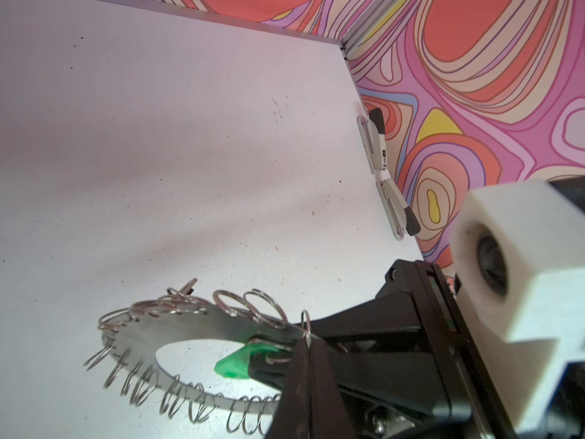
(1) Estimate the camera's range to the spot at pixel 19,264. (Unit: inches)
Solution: 10.6
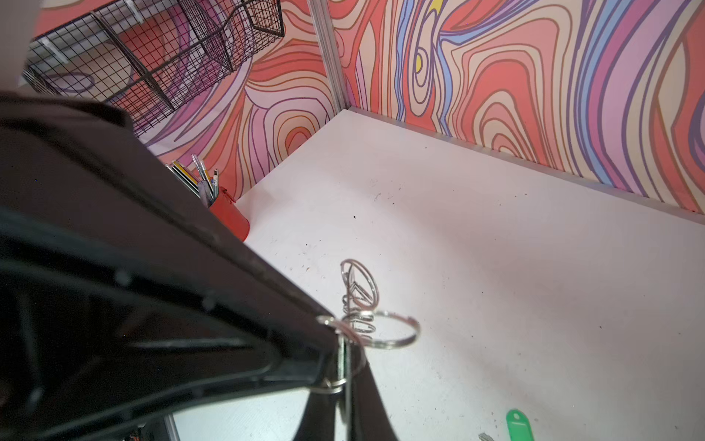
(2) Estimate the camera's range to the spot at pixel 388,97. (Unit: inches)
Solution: 26.8
